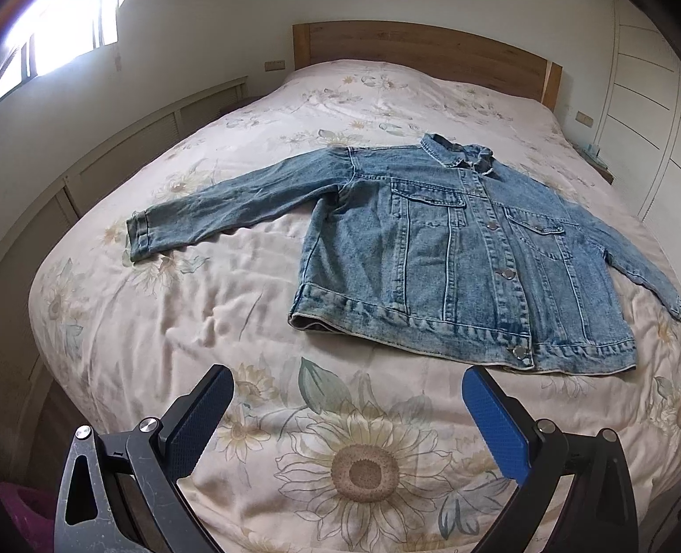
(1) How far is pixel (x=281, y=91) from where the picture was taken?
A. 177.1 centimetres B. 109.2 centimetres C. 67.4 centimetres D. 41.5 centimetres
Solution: B. 109.2 centimetres
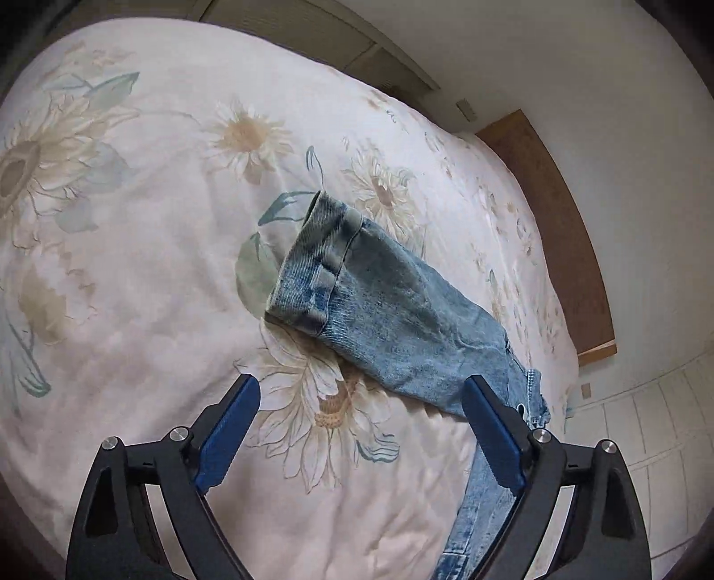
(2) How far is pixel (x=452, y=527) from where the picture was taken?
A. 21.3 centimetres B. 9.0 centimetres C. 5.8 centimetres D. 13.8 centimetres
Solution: A. 21.3 centimetres
